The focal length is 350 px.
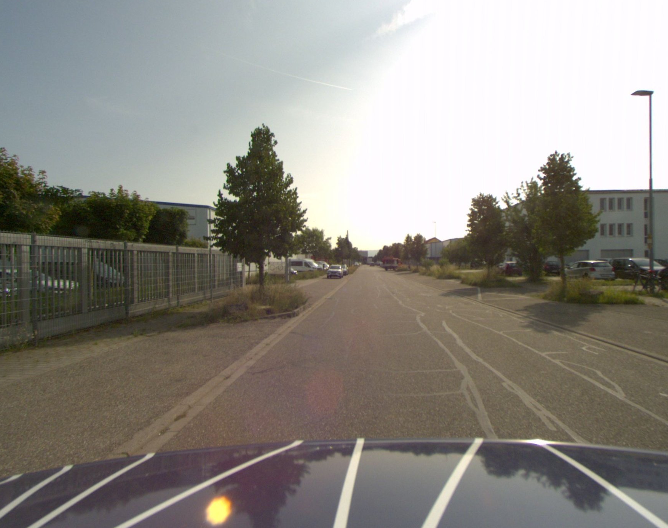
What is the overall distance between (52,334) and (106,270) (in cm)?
190

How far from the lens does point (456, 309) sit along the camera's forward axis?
12199 millimetres

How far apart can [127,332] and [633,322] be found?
12.6 m

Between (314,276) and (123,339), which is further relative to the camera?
(314,276)

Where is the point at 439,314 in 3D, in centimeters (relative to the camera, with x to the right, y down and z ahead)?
(343, 161, 1094)

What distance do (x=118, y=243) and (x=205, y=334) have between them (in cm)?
463

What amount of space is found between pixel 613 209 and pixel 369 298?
39.4 m

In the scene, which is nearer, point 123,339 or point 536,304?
point 123,339

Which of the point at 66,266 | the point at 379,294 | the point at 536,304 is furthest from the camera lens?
the point at 379,294

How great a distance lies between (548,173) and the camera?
13.4 meters

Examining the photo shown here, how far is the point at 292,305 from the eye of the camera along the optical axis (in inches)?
453

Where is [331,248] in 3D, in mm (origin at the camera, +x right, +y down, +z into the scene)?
(-4, -2536, 57250)

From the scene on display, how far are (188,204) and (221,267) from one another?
2396 cm

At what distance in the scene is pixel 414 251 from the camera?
53.6 metres

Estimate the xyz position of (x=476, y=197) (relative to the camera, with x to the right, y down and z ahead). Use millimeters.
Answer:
(9532, -4378, 22487)

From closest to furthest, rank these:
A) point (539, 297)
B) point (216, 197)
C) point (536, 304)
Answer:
point (216, 197) → point (536, 304) → point (539, 297)

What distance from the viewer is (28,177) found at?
8301 millimetres

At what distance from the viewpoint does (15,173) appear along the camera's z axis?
815 cm

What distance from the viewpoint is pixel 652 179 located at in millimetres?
12795

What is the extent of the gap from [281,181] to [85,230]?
228 inches

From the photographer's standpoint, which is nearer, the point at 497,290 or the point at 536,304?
the point at 536,304

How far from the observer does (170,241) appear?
14.4 metres

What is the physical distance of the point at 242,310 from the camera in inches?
376
